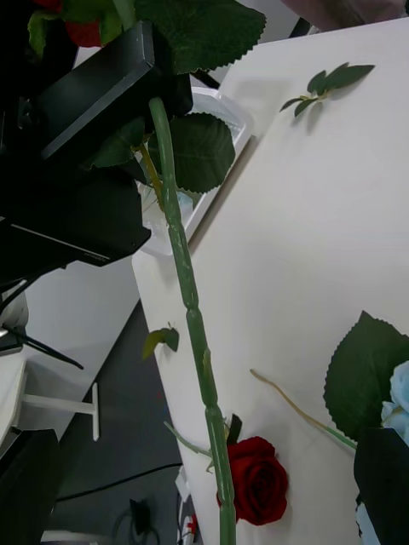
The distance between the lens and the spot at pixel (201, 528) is 0.463m.
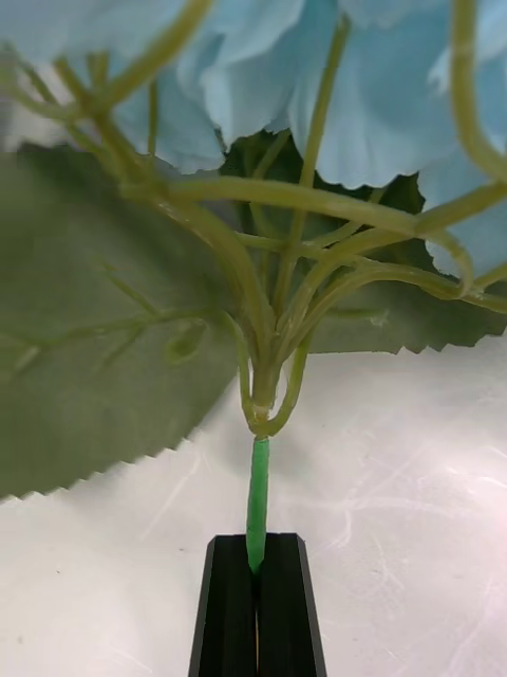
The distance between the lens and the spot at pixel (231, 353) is 0.108m.
